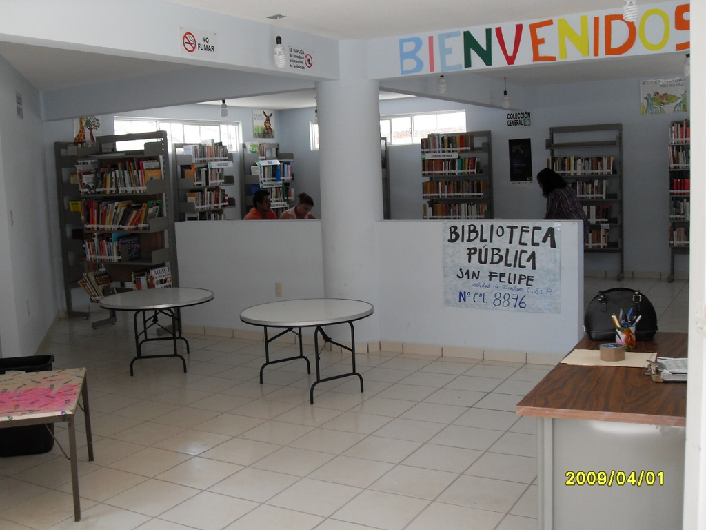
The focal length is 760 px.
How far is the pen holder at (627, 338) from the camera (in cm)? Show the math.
Opposite edges: (627, 327), (627, 350)
Physical span ≈ 9.2 cm
Span in pixels = 350 - 327 = 23 px
Depth = focal length * physical span / span in pixels = 760 * 9.2 / 23 = 304.0 cm
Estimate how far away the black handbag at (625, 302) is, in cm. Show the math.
Opposite edges: (584, 316), (656, 316)
Physical span ≈ 30.1 cm
Span in pixels = 656 - 584 = 72 px
Depth = focal length * physical span / span in pixels = 760 * 30.1 / 72 = 317.7 cm
